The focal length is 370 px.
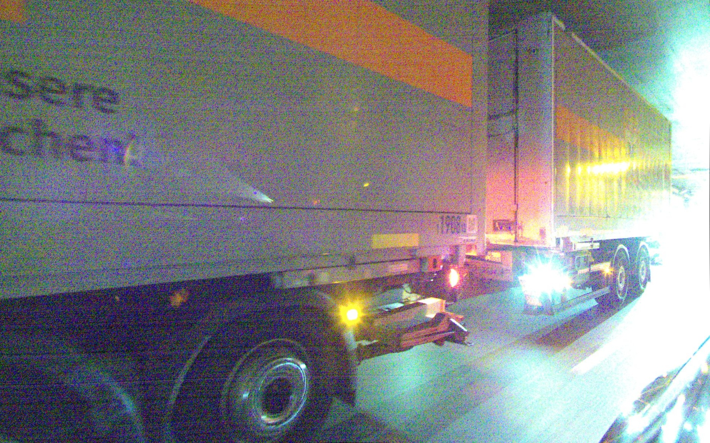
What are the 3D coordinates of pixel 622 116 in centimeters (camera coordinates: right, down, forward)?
(466, -167, 629)

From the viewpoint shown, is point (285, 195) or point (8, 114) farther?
point (285, 195)

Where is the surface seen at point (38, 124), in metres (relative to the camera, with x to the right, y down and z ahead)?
(-1.07, -0.30, 1.26)

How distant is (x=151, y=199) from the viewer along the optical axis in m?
1.58

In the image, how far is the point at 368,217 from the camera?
243cm

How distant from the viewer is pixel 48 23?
1.35m

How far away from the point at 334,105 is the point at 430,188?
3.51 ft

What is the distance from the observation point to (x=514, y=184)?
4.78 metres

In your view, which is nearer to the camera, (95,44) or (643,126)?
(95,44)

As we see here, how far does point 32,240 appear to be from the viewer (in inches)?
51.8

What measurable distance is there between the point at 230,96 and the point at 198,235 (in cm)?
67

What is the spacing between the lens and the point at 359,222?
2.37 meters

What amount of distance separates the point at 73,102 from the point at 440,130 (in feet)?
7.82

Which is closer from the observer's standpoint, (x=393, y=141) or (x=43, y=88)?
(x=43, y=88)

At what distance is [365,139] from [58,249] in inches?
67.0

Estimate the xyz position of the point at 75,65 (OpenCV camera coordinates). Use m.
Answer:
(-1.05, -0.56, 1.41)

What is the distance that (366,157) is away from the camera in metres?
2.44

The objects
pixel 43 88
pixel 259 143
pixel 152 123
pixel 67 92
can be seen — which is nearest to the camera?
pixel 43 88

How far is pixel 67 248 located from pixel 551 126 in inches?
189

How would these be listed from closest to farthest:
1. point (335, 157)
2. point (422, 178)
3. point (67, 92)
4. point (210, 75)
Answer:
point (67, 92) → point (210, 75) → point (335, 157) → point (422, 178)

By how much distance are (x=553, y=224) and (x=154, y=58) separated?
4410 millimetres

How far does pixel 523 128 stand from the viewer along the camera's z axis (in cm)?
471

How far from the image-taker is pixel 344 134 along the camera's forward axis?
7.49ft
